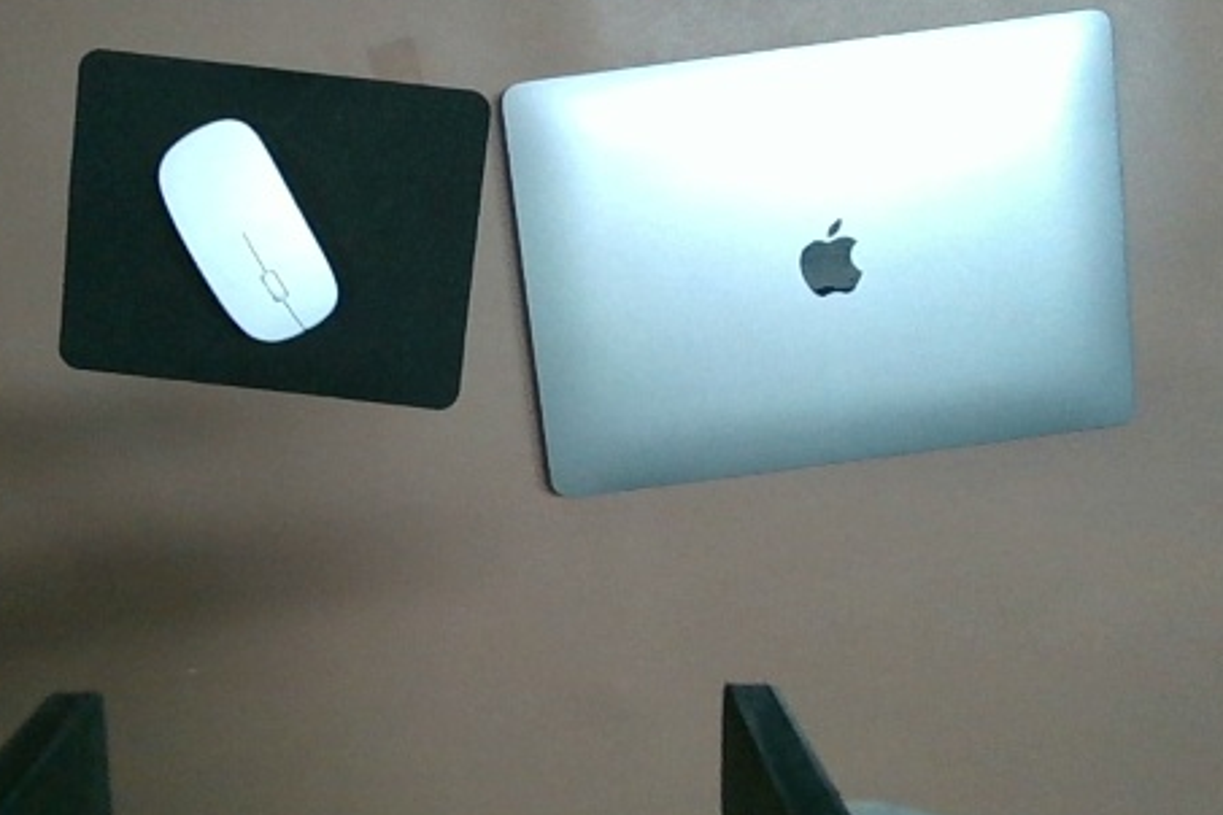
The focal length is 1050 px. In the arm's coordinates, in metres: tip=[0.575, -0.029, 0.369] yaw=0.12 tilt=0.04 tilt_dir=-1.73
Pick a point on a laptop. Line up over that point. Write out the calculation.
Laptop: pixel (830, 252)
Going straight down, the gripper lands at: (475, 345)
Offset right in the image ≈ 0.178 m
Offset up in the image ≈ 0.044 m
Image right, in the arm's axes = (cos(yaw), sin(yaw)) = (cos(0.12), sin(0.12)) = (0.993, 0.120)
Image up, in the arm's axes = (-sin(yaw), cos(yaw)) = (-0.120, 0.993)
Move = offset right × image right + offset up × image up = 0.178 × (0.993, 0.120) + 0.044 × (-0.120, 0.993) = (0.171, 0.065) m
Target = tip + move = (0.575, -0.029) + (0.171, 0.065) = (0.746, 0.036) m
Distance to move = √(0.171² + 0.065²) = 0.183 m
Lined up already (within 0.02 m)? 0.183 ≥ 0.02, so no
